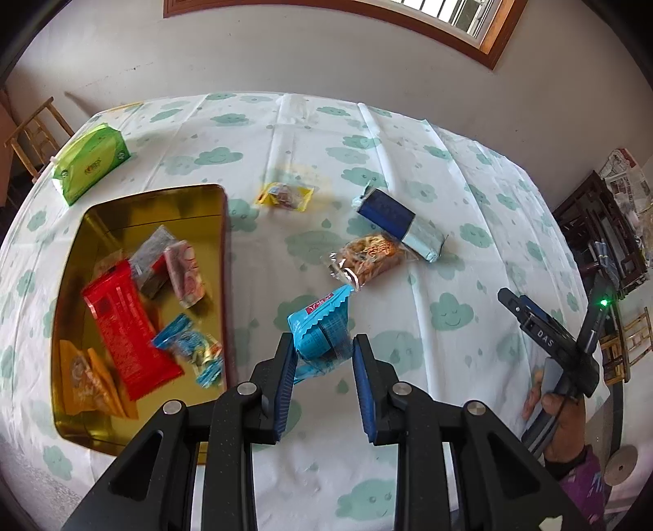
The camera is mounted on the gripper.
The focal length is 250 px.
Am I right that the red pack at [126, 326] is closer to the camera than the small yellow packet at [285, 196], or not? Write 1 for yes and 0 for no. 1
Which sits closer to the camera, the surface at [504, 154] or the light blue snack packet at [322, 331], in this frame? the light blue snack packet at [322, 331]
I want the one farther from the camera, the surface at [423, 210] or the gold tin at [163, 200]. the surface at [423, 210]
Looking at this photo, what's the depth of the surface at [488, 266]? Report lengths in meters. 0.305 m
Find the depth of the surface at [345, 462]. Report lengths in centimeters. 16.9 cm
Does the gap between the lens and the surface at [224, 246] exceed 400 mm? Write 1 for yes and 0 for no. 0
